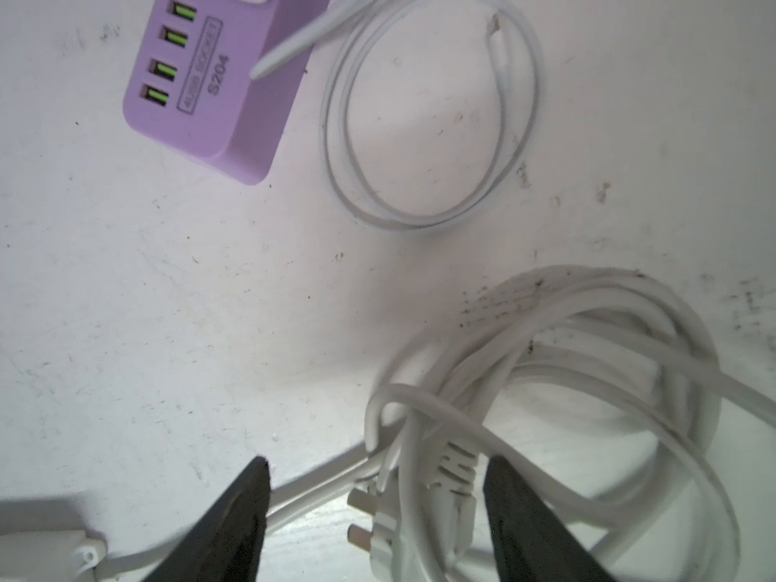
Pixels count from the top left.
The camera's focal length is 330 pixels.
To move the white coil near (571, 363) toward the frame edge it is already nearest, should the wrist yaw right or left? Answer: Left
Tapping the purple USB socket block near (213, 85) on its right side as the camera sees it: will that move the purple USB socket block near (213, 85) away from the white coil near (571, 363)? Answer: Yes
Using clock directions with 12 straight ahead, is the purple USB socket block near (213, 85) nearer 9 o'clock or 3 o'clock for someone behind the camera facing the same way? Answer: 9 o'clock
